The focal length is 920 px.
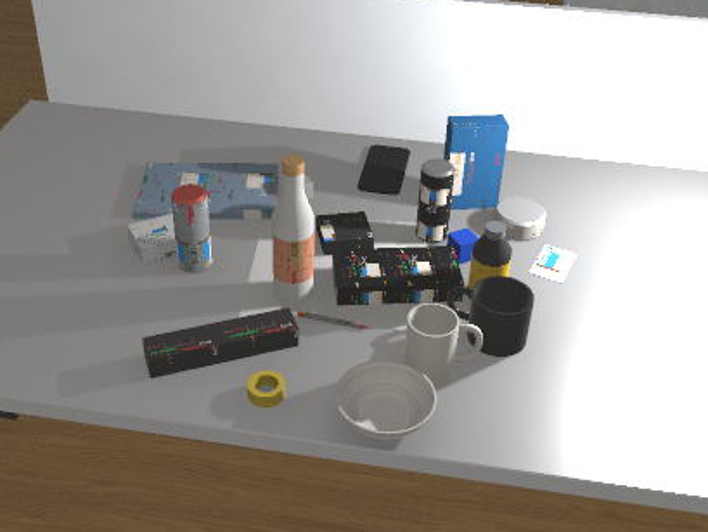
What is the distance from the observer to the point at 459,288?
4.299 feet

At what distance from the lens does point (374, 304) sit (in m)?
1.379

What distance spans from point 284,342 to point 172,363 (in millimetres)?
156

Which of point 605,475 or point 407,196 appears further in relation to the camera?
point 407,196

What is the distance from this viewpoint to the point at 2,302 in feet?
4.449

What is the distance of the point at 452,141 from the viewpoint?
1504mm

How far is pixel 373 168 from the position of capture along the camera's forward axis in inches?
65.85

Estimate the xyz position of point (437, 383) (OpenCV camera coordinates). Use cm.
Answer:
(11.1, 15.6, 124.0)

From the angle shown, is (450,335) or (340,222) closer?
(450,335)

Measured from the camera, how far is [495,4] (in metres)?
1.688

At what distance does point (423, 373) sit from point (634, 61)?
845 mm

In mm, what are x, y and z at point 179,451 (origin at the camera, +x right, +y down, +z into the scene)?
(-441, 467, 2363)

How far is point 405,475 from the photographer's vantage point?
7.632 feet

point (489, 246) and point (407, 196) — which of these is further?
point (407, 196)

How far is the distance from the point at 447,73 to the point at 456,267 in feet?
1.777

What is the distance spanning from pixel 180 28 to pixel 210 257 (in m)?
0.613

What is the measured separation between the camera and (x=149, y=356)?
1225 millimetres
